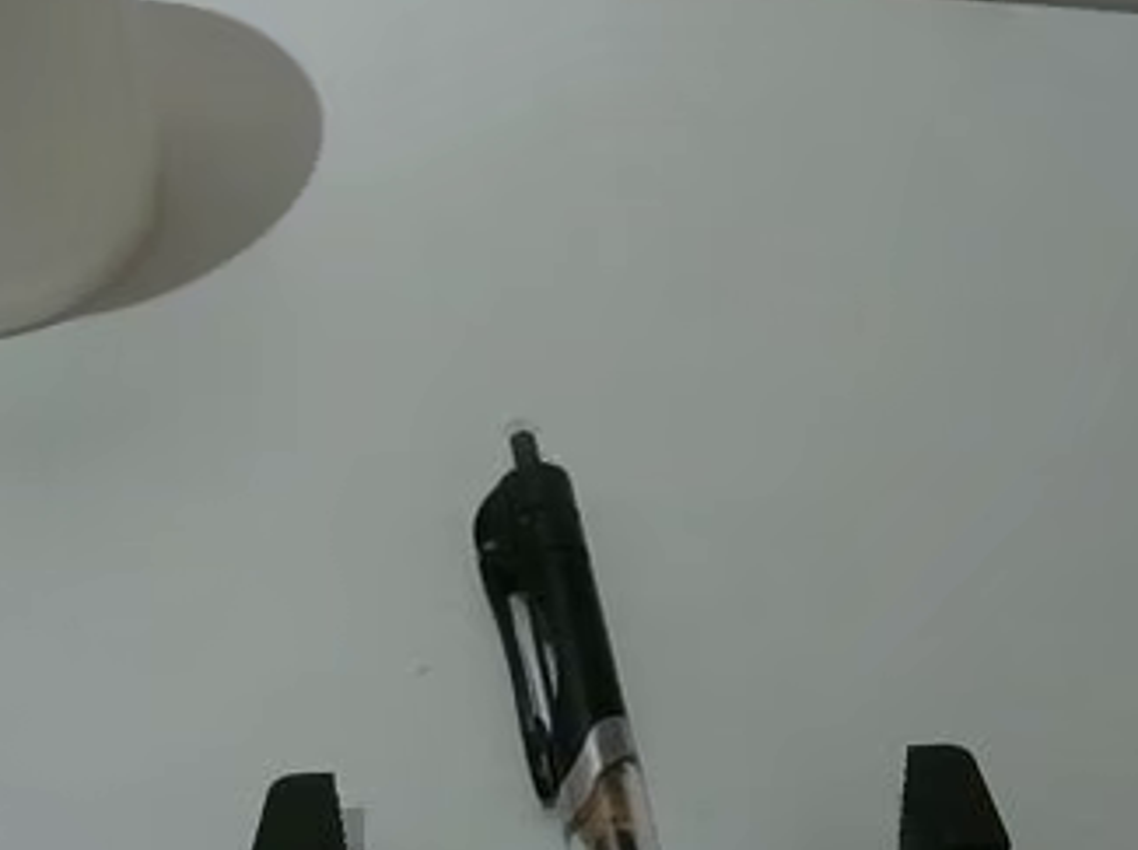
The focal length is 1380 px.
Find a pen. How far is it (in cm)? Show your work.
Pixel: (533, 550)
Edges: (531, 764), (633, 739)
Size in the image = √((633 - 531)² + (764 - 739)²) = 105 px
Physical size ≈ 1.5 cm
Distance from the camera = focal length × physical size / size in the image = 1380 × 1.5 / 105 = 19.7 cm
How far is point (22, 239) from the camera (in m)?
0.23
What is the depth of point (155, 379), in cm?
23.6
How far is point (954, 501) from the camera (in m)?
0.23
